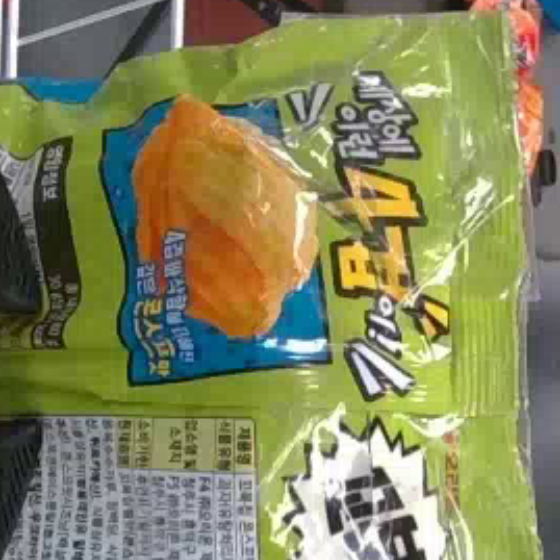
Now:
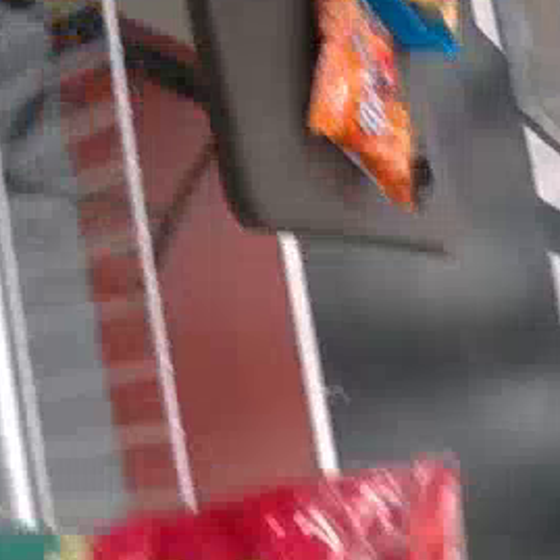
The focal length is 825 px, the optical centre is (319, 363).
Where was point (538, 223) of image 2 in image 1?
out of view
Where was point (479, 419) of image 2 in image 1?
[551, 423]
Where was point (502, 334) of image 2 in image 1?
out of view
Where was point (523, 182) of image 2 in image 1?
out of view
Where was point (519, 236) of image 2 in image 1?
out of view
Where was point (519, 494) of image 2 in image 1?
out of view
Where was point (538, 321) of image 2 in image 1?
out of view
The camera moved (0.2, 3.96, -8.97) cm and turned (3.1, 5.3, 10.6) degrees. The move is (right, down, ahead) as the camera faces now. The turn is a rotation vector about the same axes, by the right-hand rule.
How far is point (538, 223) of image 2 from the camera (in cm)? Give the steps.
In image 1: out of view, so can't triangulate
Estimated depth ~ 548.8 cm
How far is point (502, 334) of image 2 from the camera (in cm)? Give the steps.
In image 1: out of view, so can't triangulate
Estimated depth ~ 440.5 cm
